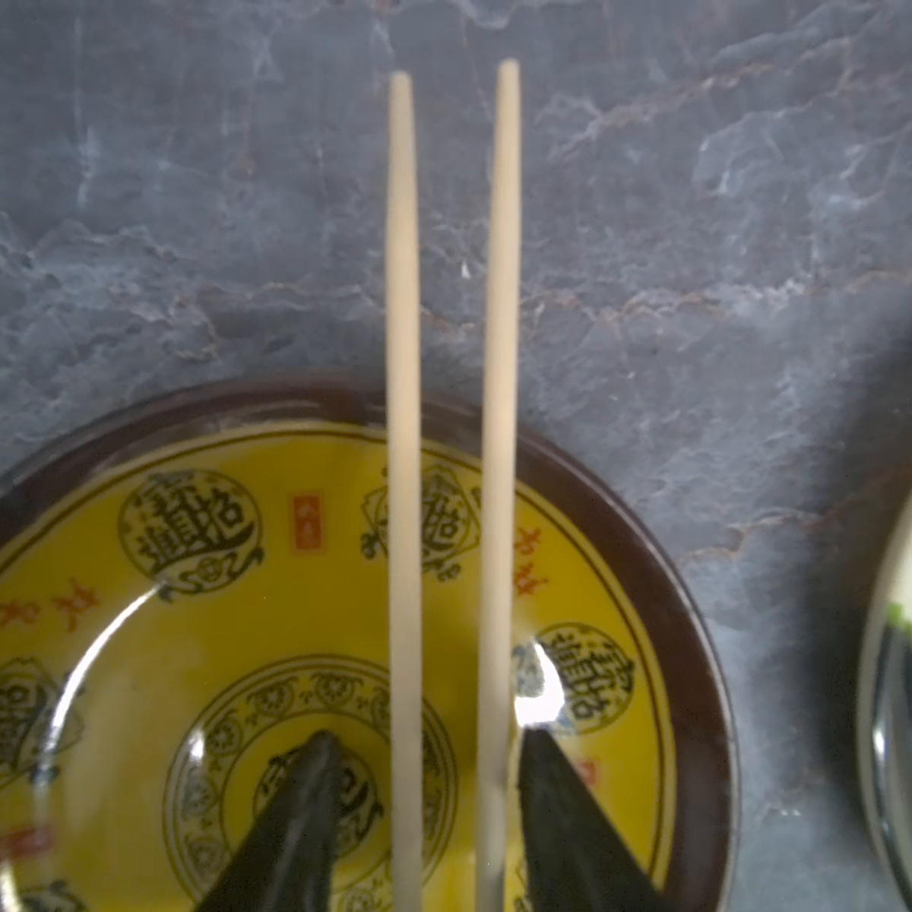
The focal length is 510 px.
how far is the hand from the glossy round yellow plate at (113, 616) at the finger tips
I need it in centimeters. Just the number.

6

